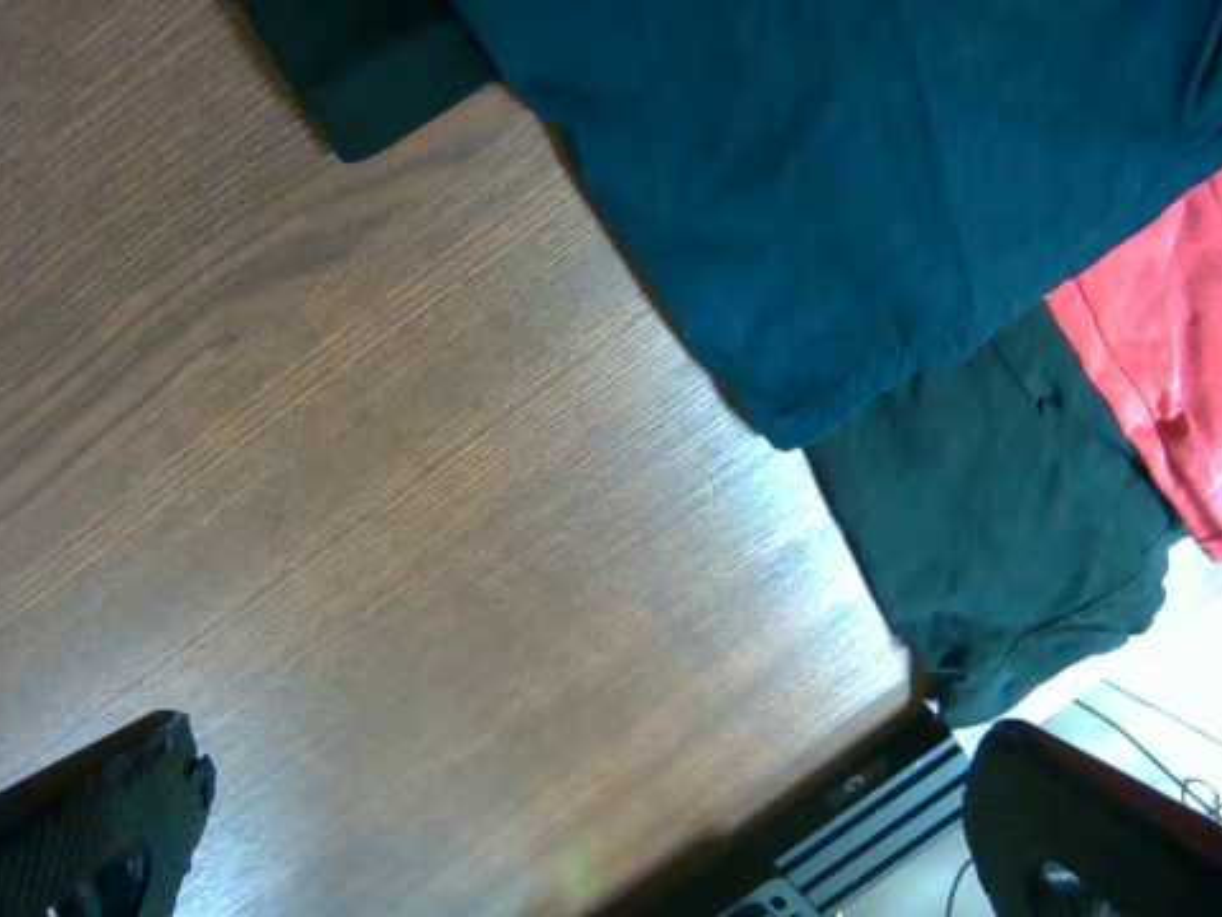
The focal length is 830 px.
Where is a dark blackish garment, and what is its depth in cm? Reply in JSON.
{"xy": [1011, 531], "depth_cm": 34.2}
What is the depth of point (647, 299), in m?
0.283
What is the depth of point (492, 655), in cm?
32.4
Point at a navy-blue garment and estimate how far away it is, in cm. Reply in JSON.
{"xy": [871, 164], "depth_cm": 25.9}
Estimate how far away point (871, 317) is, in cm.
28.7
